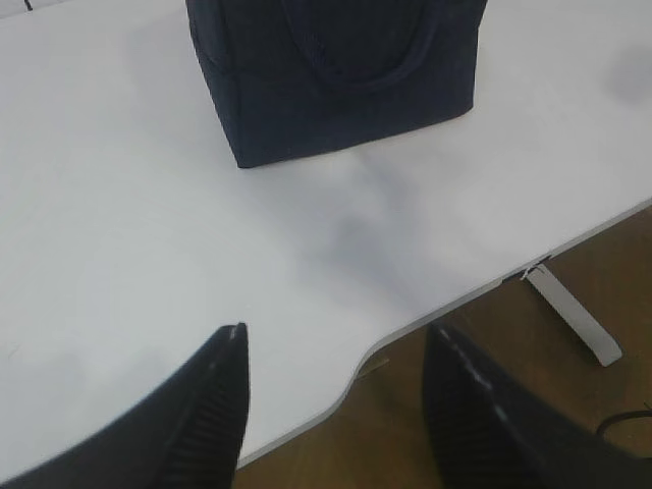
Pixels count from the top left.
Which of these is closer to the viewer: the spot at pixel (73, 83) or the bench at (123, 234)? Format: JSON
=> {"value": "bench at (123, 234)"}
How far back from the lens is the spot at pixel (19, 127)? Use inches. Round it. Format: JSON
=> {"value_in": 19}
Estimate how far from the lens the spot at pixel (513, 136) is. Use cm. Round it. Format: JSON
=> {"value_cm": 49}
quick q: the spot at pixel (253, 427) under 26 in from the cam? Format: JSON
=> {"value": true}
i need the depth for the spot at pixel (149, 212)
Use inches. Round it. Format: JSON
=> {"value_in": 16}
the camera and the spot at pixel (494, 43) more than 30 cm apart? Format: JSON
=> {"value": true}
